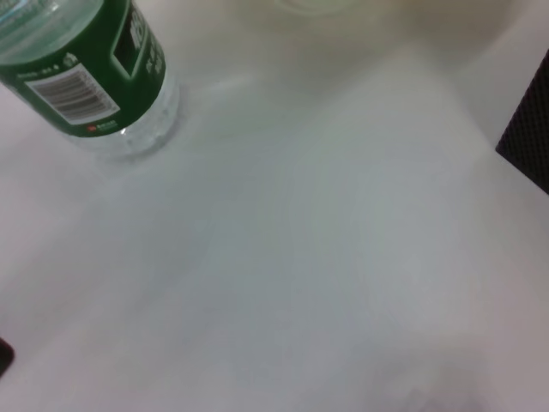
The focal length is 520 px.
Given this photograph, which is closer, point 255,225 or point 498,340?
point 498,340

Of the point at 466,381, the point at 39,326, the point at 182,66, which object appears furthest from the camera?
the point at 182,66

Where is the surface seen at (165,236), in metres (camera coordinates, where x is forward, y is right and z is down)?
(0.231, -0.051, 0.013)

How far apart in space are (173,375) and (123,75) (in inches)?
4.72

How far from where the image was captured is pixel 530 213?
21.1 cm

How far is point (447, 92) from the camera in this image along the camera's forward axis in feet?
0.77

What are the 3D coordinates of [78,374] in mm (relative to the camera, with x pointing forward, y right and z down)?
(216, -83, 69)

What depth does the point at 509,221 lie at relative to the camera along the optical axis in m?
0.21

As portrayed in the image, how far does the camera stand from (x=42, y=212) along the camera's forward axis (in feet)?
0.80

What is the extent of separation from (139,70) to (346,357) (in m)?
0.14

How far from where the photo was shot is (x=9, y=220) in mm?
246

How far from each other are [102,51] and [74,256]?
0.10 metres

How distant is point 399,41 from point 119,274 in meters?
0.17

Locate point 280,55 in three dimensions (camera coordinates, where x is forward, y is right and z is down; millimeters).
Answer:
(255, 0, -74)

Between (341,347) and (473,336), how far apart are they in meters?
0.05

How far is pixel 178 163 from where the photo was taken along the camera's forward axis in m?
0.24

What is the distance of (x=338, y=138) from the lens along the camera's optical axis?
23.5cm

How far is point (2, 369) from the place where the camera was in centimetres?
22.1

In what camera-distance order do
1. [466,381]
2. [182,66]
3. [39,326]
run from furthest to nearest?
[182,66], [39,326], [466,381]

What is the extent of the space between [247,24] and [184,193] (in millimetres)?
94

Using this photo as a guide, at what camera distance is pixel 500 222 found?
0.695ft

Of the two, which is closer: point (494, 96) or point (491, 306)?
point (491, 306)
